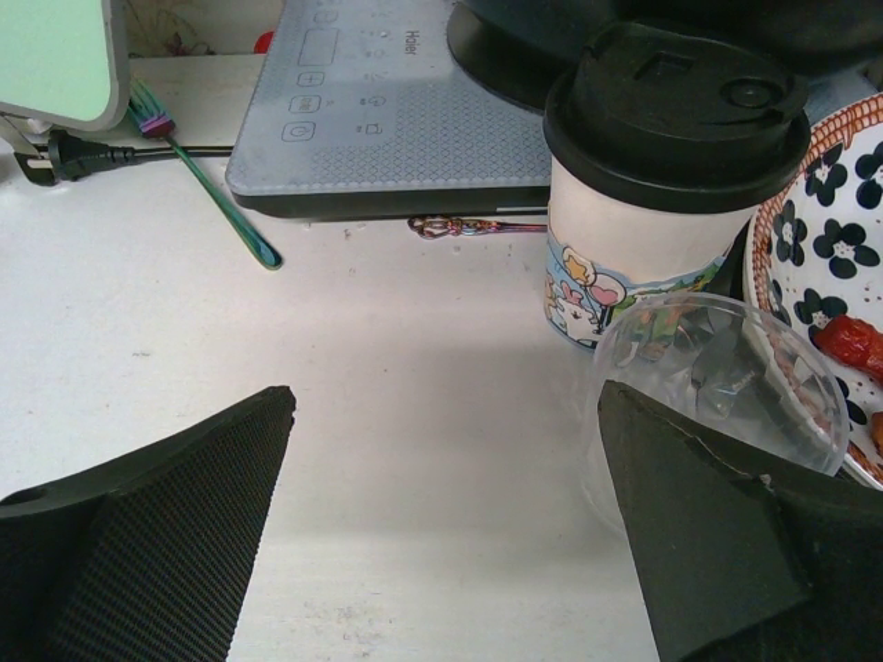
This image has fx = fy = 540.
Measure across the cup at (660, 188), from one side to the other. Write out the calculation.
Physical span ≈ 8.4 cm
Opposite edges: (548, 99), (730, 244)
Span in the image = sqrt((730 - 548)^2 + (244 - 99)^2) = 233 px
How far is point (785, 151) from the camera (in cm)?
17.1
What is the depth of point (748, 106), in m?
0.168
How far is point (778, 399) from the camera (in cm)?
18.3
